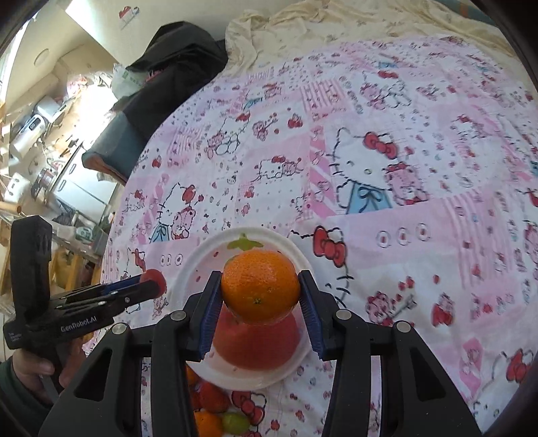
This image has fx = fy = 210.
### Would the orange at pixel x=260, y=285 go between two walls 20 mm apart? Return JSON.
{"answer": false}

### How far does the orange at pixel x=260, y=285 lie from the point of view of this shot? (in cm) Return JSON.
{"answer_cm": 9.7}

